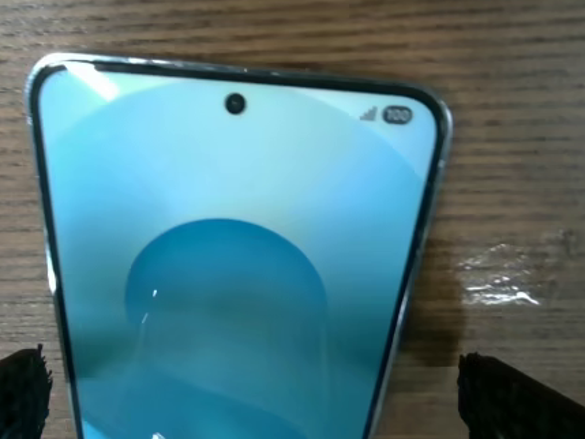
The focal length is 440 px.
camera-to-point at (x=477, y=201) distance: 0.090 m
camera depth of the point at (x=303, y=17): 0.075 m
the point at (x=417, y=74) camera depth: 0.080 m
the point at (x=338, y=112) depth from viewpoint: 0.073 m
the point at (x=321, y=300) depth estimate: 0.090 m
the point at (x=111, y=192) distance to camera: 0.079 m
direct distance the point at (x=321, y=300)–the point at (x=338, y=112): 0.038 m
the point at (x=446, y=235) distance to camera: 0.093 m
